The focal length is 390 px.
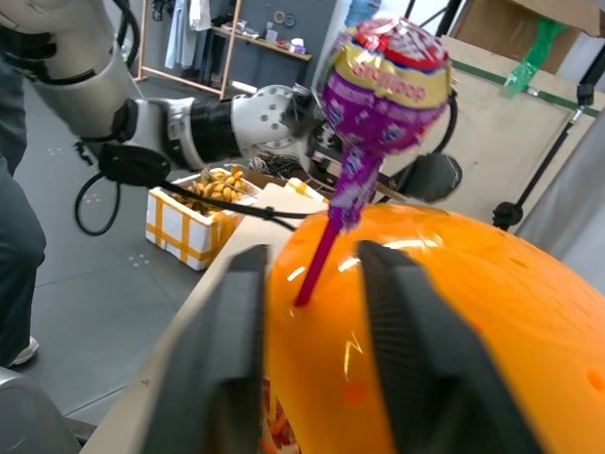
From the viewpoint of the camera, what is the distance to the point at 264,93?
1.141 feet

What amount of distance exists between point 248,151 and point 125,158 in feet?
0.354

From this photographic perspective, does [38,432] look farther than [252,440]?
Yes

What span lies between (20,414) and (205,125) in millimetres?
277

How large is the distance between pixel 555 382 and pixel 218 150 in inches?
12.21

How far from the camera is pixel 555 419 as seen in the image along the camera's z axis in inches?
4.02

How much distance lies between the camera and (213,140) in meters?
0.348

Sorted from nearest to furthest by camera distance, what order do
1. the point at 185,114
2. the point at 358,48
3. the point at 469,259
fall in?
the point at 358,48
the point at 469,259
the point at 185,114

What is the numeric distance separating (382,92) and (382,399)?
0.237 ft

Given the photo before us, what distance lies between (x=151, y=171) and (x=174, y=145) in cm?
3.1

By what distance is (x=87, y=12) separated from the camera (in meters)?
0.246

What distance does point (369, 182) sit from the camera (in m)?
0.110

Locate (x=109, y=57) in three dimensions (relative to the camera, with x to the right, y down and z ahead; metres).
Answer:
(-0.146, -0.129, 0.284)

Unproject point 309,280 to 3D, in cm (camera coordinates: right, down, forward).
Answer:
(0.2, 1.7, 12.5)

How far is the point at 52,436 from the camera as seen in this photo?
0.322 m

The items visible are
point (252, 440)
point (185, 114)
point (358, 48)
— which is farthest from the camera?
point (185, 114)

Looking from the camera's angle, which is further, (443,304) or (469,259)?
(469,259)

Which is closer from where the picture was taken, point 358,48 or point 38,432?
point 358,48

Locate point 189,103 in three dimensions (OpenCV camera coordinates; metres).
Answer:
(-0.104, -0.114, 0.351)

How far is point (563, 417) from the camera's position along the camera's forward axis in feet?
0.336

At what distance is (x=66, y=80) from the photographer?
266 mm

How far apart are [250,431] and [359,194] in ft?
0.221

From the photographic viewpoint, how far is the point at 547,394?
0.348 ft
